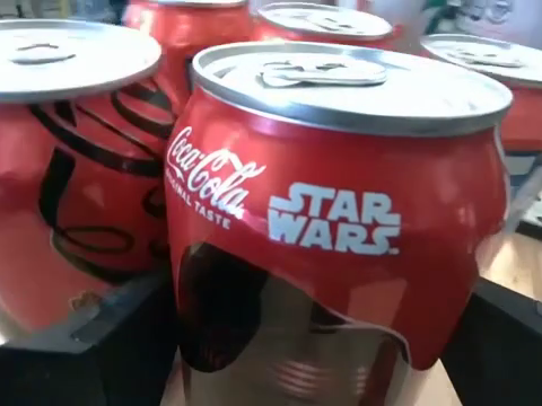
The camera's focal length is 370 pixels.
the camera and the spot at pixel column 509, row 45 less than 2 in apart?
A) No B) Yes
A

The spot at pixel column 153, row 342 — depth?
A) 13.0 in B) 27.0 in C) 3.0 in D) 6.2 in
C

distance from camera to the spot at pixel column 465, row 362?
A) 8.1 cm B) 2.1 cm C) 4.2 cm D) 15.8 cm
A

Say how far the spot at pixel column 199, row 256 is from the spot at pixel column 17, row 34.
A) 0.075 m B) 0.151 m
A

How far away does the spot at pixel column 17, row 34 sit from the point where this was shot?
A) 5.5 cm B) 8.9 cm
B

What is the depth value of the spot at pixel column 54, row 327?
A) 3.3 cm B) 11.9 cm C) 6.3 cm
C

